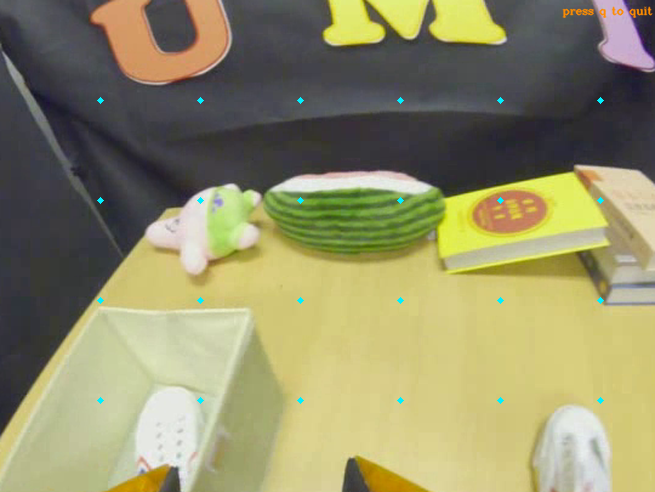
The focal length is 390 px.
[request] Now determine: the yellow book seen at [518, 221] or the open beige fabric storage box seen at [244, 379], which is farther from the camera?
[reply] the yellow book
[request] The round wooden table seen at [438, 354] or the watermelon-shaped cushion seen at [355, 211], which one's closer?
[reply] the round wooden table
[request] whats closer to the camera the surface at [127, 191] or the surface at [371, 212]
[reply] the surface at [371, 212]
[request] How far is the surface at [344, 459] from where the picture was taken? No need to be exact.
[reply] 36 cm
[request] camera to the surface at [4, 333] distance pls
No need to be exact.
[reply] 74 cm
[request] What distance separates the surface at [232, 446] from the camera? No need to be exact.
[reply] 27 cm
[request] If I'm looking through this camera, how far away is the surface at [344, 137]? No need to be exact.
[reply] 80 cm
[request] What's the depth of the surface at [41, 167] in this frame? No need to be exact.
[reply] 82 cm
